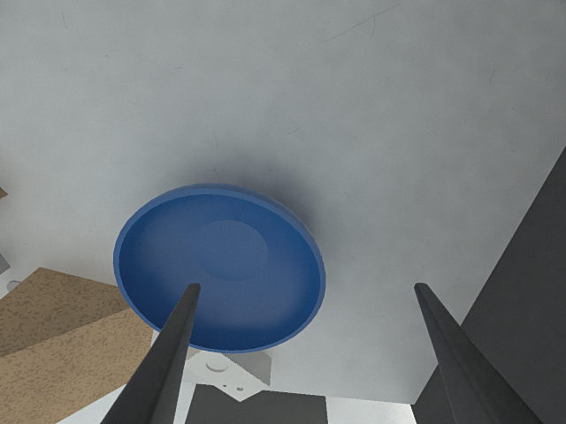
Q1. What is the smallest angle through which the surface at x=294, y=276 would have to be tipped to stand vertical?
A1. approximately 58°

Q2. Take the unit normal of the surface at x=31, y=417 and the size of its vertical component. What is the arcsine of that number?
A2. approximately 42°

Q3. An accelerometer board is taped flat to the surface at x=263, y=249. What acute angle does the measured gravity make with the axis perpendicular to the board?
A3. approximately 1°

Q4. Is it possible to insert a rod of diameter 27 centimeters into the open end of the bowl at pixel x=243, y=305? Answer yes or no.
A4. no

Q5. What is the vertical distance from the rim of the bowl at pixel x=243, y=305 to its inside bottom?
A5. approximately 5 centimeters

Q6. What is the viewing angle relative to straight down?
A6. approximately 28°

